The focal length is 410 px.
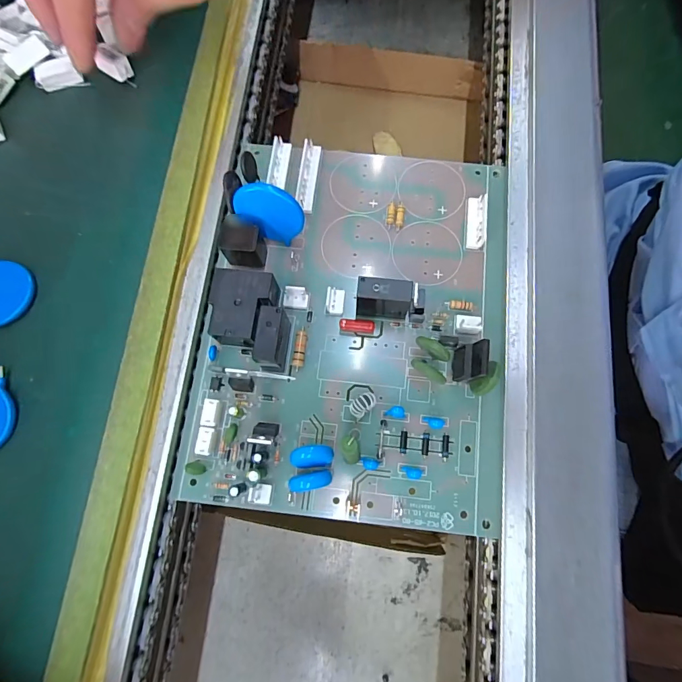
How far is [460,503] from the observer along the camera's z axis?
179mm

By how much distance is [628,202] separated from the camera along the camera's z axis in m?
0.350

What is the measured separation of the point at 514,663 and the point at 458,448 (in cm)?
8.3

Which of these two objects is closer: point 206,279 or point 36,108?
point 206,279

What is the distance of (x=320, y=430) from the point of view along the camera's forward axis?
0.188 meters

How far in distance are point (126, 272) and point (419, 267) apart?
14.3cm

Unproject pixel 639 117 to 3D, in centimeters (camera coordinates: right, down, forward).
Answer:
(94.6, -70.9, 128.6)

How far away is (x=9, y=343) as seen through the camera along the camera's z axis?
7.70 inches

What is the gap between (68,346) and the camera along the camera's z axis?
0.193 m

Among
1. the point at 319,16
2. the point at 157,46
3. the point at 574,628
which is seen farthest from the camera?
the point at 319,16

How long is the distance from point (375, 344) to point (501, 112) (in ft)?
0.510

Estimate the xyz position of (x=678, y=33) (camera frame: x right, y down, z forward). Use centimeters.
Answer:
(98.9, -89.8, 118.6)

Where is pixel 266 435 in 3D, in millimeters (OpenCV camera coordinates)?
(-32, 41, 176)

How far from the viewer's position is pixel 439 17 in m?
0.380

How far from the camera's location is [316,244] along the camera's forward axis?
0.212 meters

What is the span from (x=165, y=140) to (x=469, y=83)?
25.1 centimetres

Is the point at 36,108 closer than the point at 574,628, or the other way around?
the point at 574,628

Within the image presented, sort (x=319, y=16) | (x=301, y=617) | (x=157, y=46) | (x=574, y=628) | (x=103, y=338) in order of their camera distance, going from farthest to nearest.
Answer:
(x=319, y=16)
(x=301, y=617)
(x=157, y=46)
(x=103, y=338)
(x=574, y=628)

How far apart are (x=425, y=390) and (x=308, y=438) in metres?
0.059

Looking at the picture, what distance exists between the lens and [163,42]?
23.2cm

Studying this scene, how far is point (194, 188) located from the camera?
206 mm

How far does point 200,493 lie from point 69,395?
7.4cm

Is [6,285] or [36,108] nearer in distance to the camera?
[6,285]
